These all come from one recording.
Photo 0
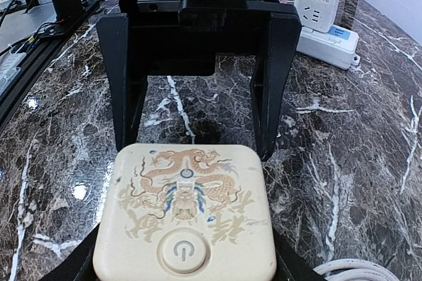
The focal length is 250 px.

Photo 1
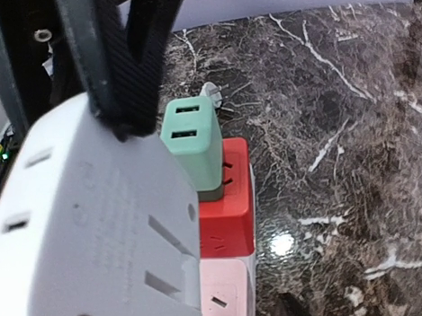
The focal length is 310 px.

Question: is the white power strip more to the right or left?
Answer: left

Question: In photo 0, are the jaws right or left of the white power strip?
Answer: left

